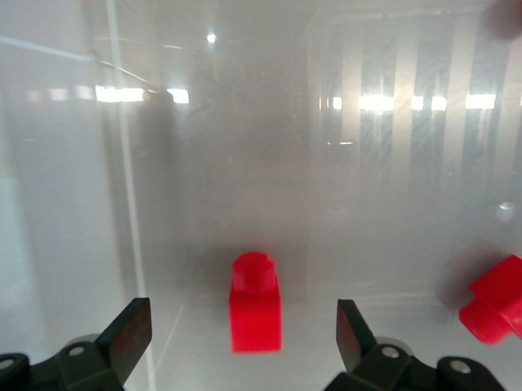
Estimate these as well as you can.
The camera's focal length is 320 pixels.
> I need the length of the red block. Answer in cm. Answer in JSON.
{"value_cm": 6.2}
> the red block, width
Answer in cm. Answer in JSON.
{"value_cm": 3.1}
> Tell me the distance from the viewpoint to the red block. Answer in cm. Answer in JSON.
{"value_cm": 18.4}
